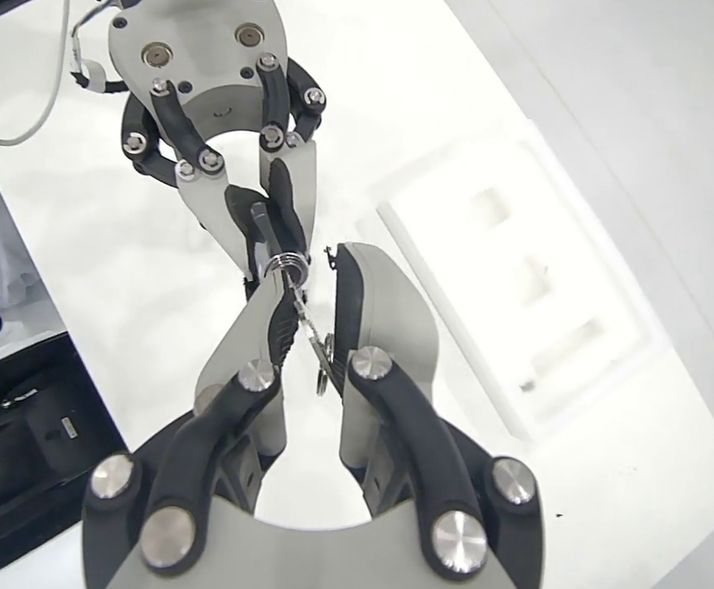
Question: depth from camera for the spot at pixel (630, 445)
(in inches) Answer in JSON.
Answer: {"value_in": 18.9}

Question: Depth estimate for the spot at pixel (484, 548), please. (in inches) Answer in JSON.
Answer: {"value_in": 2.3}

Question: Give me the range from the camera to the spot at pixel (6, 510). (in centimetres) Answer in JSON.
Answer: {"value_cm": 59.7}

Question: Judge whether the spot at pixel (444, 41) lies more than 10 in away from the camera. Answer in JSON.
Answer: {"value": true}

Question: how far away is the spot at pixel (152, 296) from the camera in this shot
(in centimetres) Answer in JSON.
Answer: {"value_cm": 40.9}

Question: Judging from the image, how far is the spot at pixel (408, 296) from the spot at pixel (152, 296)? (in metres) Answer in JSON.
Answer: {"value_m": 0.388}

